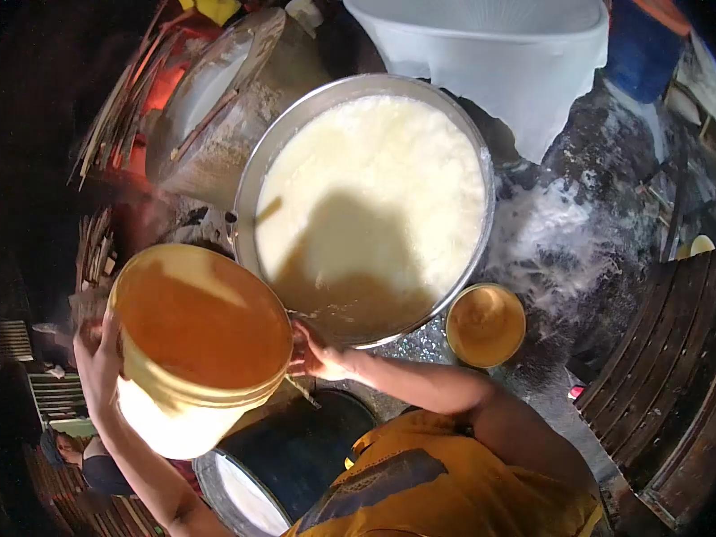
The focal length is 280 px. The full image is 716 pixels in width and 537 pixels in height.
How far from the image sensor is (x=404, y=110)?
0.723 meters

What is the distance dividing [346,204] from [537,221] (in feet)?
3.436

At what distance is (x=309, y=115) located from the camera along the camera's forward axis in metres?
0.856

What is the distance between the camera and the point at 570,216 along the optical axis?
111.5 centimetres

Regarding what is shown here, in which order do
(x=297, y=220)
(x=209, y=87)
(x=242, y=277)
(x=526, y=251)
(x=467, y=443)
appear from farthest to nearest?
(x=209, y=87) > (x=526, y=251) > (x=297, y=220) > (x=242, y=277) > (x=467, y=443)

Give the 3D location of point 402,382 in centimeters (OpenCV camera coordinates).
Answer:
(7.0, 17.5, 39.5)

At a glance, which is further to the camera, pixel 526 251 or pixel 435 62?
pixel 526 251

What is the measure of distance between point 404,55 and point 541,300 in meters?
1.226

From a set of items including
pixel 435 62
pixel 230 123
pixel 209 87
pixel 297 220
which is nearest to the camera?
pixel 435 62

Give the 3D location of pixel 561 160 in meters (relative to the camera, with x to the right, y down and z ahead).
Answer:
(1.164, -0.618, 1.166)

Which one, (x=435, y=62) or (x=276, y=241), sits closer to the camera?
(x=435, y=62)

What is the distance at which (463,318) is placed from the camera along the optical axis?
4.203 feet

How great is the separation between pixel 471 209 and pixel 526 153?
0.560 meters

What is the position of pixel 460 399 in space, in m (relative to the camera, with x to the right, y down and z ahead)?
(0.150, 0.188, 0.348)

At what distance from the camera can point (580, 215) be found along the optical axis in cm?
108.8

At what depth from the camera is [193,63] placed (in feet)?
4.221

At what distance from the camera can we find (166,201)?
223.5cm

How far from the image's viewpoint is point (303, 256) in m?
0.822

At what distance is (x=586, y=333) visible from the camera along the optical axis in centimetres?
108.3

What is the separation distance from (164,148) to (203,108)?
0.396 metres

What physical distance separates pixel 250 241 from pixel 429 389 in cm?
77.6

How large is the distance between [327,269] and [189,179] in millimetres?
916
